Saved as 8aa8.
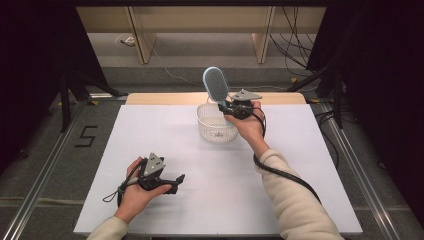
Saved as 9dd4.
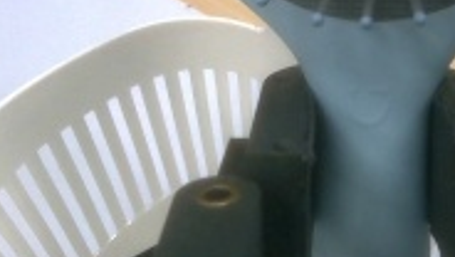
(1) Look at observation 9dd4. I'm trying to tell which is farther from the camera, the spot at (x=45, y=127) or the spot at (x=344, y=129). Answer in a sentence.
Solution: The spot at (x=45, y=127) is farther.
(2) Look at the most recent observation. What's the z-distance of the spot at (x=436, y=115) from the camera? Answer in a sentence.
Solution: It's 8.6 cm away.
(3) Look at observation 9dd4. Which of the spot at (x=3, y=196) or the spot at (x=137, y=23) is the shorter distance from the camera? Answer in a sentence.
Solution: It looks like the spot at (x=3, y=196) is nearer.
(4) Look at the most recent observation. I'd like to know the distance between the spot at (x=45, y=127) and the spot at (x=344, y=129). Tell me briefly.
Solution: Around 10.0 cm, point to point.
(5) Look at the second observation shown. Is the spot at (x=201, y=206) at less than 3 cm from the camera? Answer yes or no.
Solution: no
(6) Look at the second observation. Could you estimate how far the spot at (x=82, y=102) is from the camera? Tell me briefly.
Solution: Estimated at 16.7 cm.
